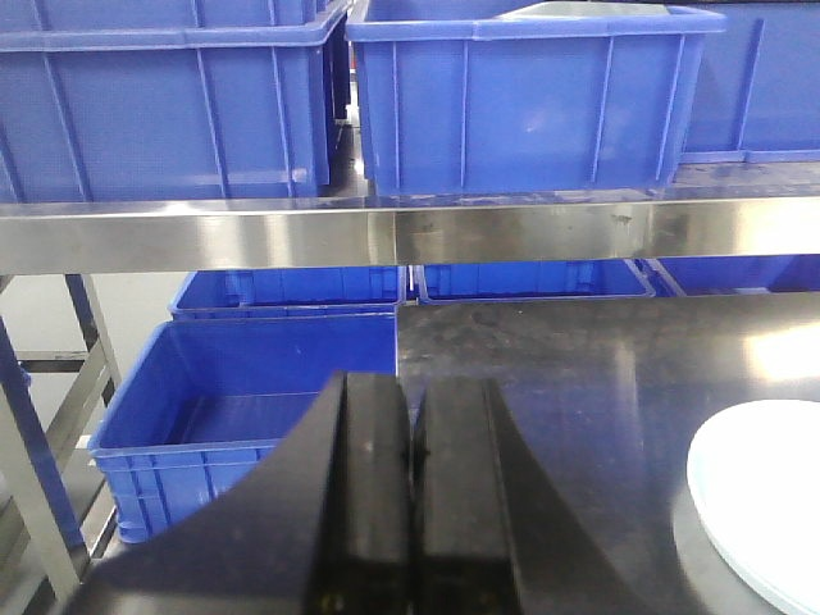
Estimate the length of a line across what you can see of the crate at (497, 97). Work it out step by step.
Physical span ~ 31.9 cm
Edges: (359, 97), (691, 97)
Apparent span = 691 - 359 = 332 px
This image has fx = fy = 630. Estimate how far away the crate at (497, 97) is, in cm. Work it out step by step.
Distance from the camera = focal length * physical span / apparent span = 630 * 31.9 / 332 = 60.5 cm
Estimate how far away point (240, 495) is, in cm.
7.8
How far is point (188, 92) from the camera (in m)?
0.589
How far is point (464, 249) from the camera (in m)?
0.612
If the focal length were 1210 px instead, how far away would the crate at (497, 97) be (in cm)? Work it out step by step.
Distance from the camera = focal length * physical span / apparent span = 1210 * 31.9 / 332 = 116.3 cm
